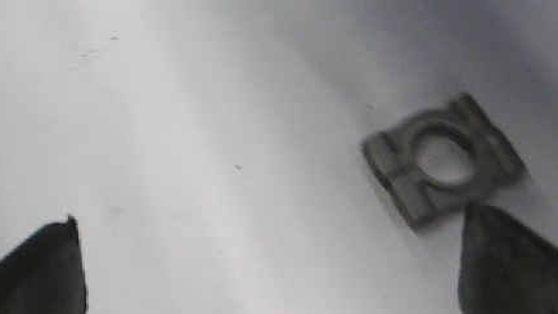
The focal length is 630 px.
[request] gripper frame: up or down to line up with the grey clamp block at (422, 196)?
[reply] Go down.
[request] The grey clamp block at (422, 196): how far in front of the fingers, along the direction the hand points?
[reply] Estimated 12.1 cm.
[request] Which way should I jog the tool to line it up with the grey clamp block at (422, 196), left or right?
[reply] Right for the grey clamp block at (422, 196).
